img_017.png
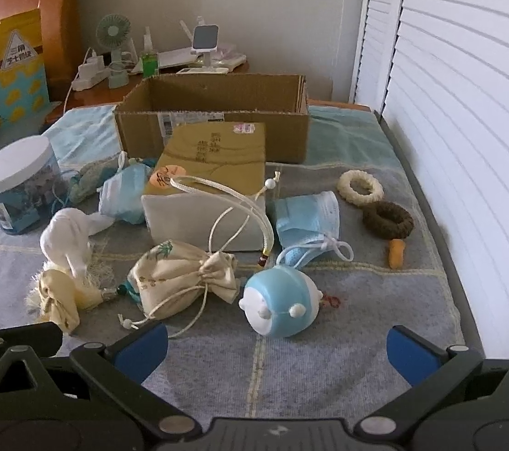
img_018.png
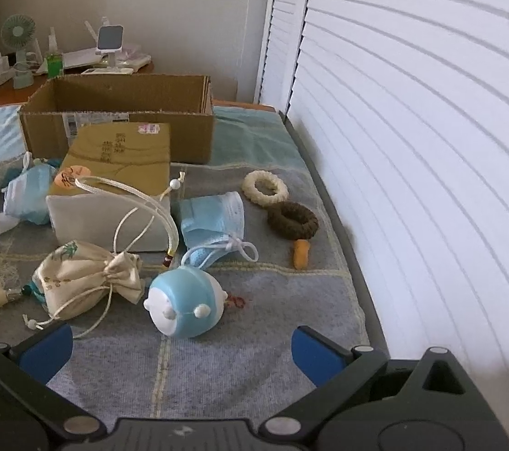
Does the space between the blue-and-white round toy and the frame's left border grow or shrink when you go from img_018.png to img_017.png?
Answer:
grow
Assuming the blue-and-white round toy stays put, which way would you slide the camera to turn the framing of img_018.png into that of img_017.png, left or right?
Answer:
left
